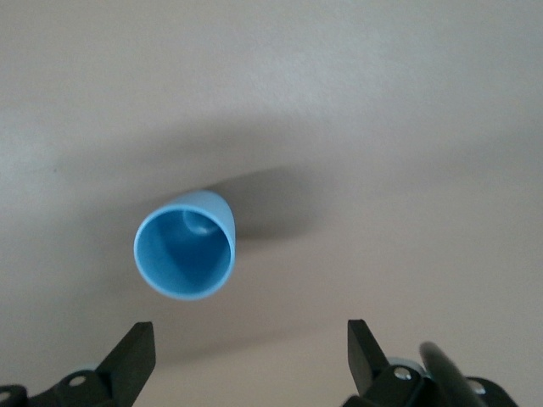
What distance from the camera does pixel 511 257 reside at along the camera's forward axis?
38.3 centimetres

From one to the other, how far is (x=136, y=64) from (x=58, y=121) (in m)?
0.100

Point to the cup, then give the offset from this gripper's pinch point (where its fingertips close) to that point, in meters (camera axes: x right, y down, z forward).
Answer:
[185, 246], offset (-0.080, -0.017, 0.175)

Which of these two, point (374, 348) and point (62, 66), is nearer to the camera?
point (374, 348)

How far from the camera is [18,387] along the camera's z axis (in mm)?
101

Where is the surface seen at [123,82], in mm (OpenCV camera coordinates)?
(-148, -121, 321)

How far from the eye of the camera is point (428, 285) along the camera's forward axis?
39.0cm

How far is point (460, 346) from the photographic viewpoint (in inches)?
16.31

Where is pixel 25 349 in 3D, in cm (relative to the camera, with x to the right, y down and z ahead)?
(-30.3, 17.7, 39.8)

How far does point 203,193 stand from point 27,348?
0.995ft

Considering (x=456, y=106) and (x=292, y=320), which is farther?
(x=292, y=320)

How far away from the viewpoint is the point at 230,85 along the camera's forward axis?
1.066 feet

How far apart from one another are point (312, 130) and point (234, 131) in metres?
0.080

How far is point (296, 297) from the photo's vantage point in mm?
389

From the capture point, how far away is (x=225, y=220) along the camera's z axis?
275 mm

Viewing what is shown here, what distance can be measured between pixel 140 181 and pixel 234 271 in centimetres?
14.3

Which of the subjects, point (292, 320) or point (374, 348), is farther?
point (292, 320)

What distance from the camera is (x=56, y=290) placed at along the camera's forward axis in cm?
37.8
